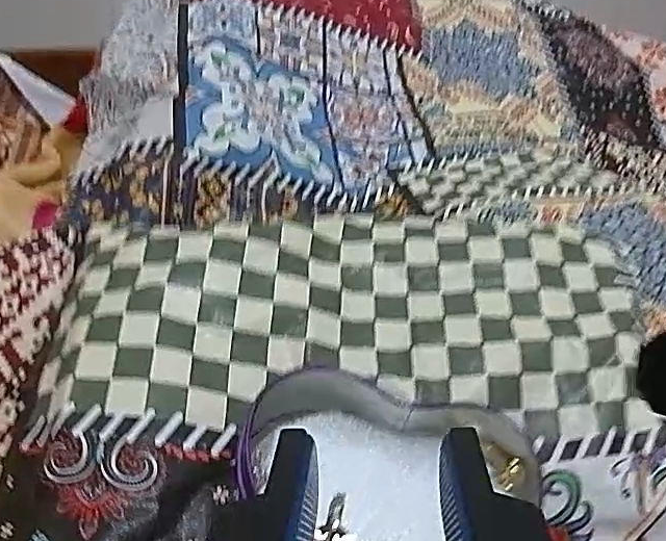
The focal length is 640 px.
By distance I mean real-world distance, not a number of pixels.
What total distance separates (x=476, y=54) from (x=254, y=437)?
54.5 cm

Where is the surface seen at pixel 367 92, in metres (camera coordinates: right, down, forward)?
(0.030, -0.158, 0.552)

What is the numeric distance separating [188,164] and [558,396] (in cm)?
27.6

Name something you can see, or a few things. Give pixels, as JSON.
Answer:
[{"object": "silver ring", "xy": [336, 530]}]

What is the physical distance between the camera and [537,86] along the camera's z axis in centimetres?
60.4

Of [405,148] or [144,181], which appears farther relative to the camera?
[405,148]

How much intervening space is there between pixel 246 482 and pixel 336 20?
49.2cm

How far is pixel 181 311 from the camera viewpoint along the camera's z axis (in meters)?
0.25

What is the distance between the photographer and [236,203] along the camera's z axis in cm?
42.2

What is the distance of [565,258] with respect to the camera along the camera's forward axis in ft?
0.93

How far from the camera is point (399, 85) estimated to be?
1.865 feet

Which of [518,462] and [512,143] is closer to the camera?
[518,462]

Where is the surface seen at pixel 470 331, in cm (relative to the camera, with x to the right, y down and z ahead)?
(5.7, 2.5, 26.2)

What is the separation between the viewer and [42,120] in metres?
0.75

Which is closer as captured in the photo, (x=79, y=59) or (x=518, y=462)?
(x=518, y=462)

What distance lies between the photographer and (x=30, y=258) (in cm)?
29.9

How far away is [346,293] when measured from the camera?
275mm

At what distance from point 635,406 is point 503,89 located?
1.408ft
